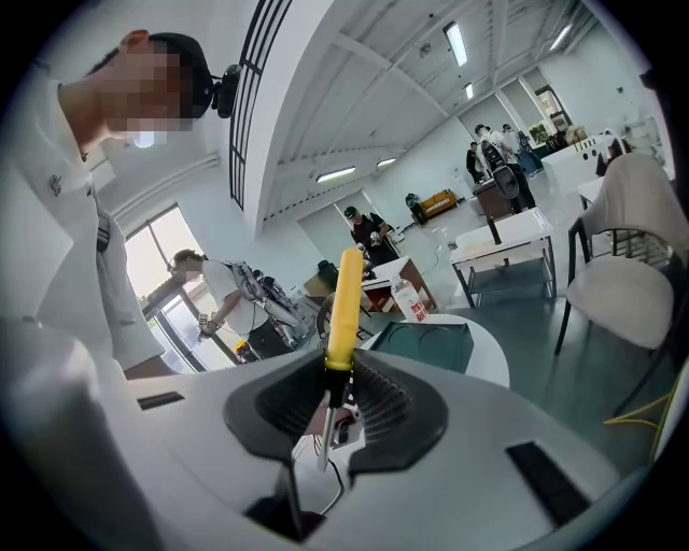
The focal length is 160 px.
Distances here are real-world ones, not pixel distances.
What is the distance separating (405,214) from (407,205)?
0.34 m

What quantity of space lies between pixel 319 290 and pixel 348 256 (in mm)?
4053

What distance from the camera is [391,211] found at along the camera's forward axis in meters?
5.33

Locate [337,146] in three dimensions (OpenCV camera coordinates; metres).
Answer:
(-0.099, -2.610, 2.896)

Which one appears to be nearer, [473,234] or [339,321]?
[339,321]

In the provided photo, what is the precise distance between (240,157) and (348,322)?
3581 millimetres

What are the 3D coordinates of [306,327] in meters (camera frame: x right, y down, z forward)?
(-0.740, 1.152, 3.188)

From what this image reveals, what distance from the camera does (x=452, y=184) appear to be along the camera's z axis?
435.8 centimetres

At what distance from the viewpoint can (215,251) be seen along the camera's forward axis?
321.4 cm

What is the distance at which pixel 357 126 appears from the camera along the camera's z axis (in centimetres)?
251.7

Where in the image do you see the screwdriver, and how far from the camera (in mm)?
[345,301], 112 mm

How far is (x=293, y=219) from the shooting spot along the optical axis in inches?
169.29

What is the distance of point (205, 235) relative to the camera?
10.161ft

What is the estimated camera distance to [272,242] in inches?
154.74

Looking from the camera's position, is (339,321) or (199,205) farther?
(199,205)

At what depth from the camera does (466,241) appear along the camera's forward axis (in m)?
1.07

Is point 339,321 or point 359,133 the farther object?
point 359,133

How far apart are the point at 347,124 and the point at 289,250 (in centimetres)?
312.1
